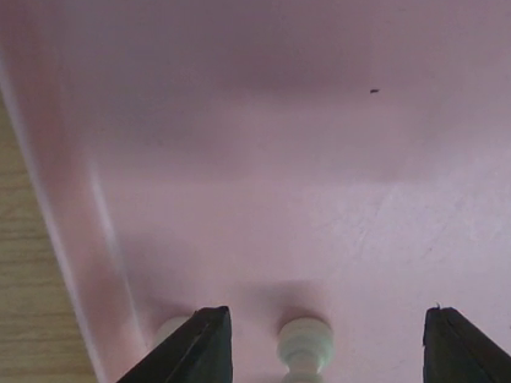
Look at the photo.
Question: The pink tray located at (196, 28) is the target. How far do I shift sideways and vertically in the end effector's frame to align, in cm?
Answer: Left by 3.0 cm; up by 5.4 cm.

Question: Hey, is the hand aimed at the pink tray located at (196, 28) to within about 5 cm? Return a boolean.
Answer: false

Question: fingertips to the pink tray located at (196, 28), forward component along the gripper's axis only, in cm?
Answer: 3.7 cm.

